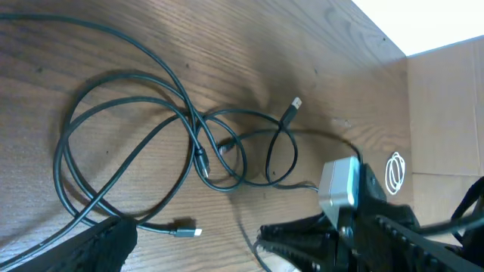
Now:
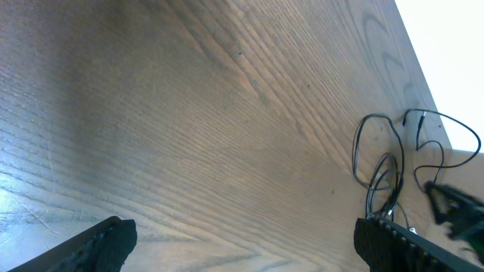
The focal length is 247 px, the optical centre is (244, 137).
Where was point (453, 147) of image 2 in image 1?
[408, 54]
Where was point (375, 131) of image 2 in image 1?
[308, 78]
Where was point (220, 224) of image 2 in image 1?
out of view
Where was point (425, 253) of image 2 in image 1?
on the gripper
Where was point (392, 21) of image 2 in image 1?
out of view
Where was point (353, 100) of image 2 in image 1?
[263, 56]
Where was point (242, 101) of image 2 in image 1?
[84, 130]
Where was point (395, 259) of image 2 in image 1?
on the gripper
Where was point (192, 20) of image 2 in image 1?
out of view
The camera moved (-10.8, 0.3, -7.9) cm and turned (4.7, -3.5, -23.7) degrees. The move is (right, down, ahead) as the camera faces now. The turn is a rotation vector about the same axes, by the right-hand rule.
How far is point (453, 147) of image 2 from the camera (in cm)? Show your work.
In image 1: (408, 54)
Lens distortion: small
Without the rotation = (408, 54) rotated by (-4.7, 3.5, 23.7) degrees = (445, 150)
Disparity in x = 445 − 453 = -8 px, too small to triangulate
Estimated depth ≈ 90.1 cm
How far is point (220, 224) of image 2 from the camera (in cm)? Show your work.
In image 1: out of view, so can't triangulate
Estimated depth ≈ 29.5 cm
